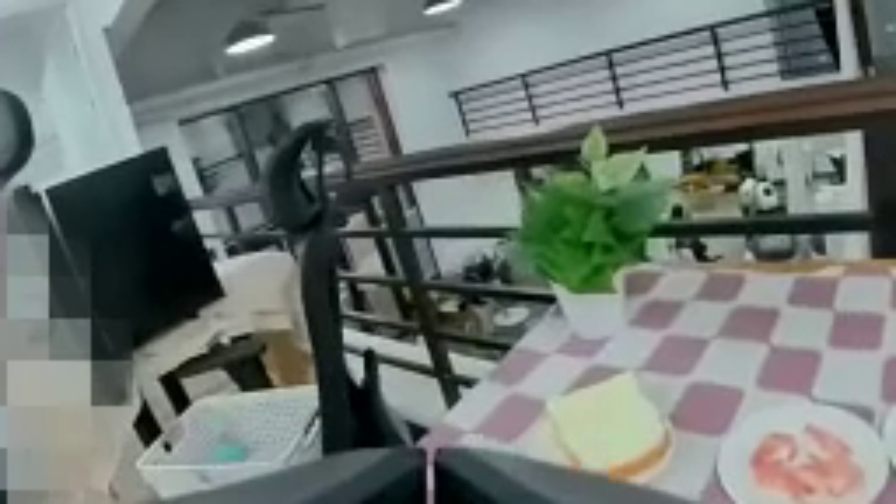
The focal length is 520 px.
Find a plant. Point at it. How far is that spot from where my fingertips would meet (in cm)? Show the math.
Where the fingertips would meet: pixel (392, 445), depth ~ 10.7 cm
Plant: pixel (589, 225), depth ~ 60.1 cm
Ahead = object depth - fingertip depth = 60.1 - 10.7 = 49.4 cm
Right of the fingertips ~ 20.0 cm
Down from the fingertips ~ -2.1 cm
Total distance = sqrt(ahead**2 + right**2 + down**2) = sqrt(49.4**2 + 20.0**2 + (-2.1)**2) = 53.3 cm
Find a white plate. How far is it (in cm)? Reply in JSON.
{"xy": [782, 418], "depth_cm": 44.8}
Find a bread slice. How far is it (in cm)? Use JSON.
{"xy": [610, 432], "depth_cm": 50.0}
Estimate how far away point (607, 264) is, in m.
0.611
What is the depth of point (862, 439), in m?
0.378
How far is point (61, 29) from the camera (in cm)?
278.5
